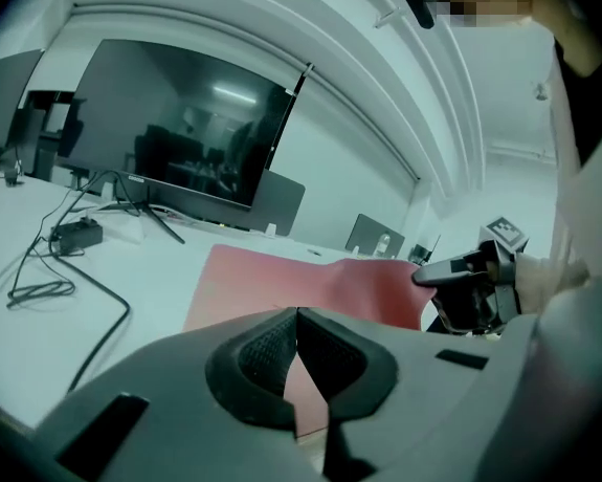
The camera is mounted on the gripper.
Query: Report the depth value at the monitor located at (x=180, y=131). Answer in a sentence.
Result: The monitor located at (x=180, y=131) is at a depth of 26.9 cm.
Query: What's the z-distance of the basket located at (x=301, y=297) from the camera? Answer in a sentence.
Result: No basket in view, so I can't say.
